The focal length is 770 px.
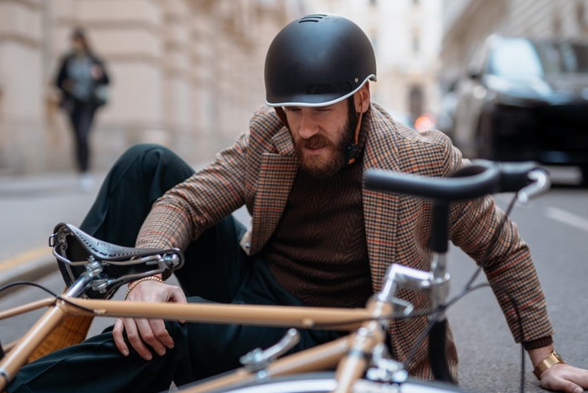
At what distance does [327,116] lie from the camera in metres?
2.16

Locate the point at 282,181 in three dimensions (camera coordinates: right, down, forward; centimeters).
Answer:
(-4, -5, 240)

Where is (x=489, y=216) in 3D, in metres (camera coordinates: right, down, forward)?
(0.55, 0.06, 2.21)

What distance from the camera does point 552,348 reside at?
239 centimetres

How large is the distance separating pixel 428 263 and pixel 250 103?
129 ft

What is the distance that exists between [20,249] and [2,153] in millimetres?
7250

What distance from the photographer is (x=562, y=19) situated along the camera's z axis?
25.3 meters

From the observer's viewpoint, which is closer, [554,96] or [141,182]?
[141,182]

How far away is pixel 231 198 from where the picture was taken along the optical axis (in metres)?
2.55

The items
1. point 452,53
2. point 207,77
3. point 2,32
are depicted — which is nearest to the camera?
point 2,32

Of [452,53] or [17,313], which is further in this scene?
[452,53]

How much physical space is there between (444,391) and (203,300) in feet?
4.25

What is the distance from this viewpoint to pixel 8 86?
12002 mm

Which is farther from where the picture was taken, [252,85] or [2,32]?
[252,85]

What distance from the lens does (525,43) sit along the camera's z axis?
1044cm

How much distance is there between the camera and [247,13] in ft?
122

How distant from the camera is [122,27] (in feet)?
52.3

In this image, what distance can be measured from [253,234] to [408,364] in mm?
675

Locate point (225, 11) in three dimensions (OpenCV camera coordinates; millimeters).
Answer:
(-2542, -6853, 28807)

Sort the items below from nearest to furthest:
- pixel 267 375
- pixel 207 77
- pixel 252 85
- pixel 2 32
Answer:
pixel 267 375
pixel 2 32
pixel 207 77
pixel 252 85

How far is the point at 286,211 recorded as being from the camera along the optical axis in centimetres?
248

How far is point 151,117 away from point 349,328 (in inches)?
603

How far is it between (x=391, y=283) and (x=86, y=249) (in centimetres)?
82
